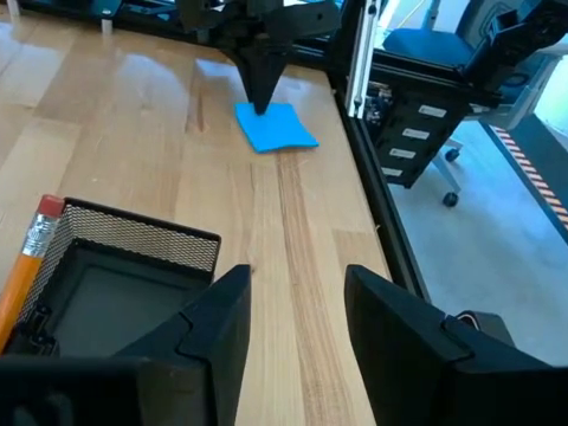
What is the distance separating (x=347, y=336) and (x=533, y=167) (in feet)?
8.269

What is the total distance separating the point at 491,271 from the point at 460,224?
25.1 cm

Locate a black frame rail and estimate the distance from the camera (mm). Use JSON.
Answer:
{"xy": [418, 73], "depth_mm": 596}

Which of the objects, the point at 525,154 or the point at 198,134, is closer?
the point at 198,134

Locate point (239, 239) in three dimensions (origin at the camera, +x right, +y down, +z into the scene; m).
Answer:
(-0.037, 0.022, 0.317)

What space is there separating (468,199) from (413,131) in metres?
1.465

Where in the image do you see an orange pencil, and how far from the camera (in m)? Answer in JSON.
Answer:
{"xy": [20, 284], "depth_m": 0.118}

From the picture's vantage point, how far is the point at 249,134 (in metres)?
0.405

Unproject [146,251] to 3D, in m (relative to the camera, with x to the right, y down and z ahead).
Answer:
(-0.097, 0.027, 0.262)

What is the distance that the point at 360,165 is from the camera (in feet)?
1.446

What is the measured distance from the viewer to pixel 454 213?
71.87 inches

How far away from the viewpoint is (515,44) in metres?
0.555

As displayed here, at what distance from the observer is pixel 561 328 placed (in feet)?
5.027

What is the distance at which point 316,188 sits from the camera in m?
0.388

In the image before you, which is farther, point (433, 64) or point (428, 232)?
point (428, 232)

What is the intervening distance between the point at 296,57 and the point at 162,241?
387mm

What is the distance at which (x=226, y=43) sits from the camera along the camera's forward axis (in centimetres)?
41.1

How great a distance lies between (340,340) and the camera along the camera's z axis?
285 millimetres

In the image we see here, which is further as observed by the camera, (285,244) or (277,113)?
(277,113)
